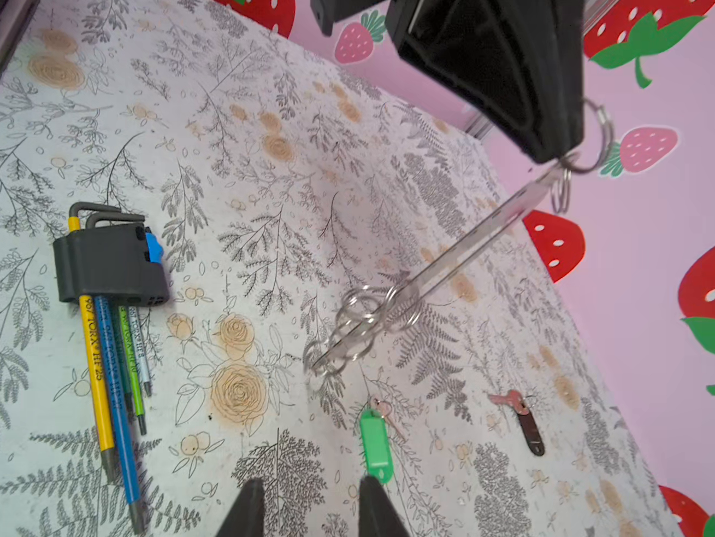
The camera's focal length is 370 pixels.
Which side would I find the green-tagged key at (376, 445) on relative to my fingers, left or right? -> right
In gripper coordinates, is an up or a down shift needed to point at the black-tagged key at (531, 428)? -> down
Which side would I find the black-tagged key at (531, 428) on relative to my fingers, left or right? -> right
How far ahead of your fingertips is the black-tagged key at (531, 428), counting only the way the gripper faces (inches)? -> approx. 8.3 in
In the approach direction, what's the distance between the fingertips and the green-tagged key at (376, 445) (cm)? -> approx. 13.5 cm
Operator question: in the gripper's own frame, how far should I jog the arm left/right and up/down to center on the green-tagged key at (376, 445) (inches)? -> right 2.0 in and down 5.2 in
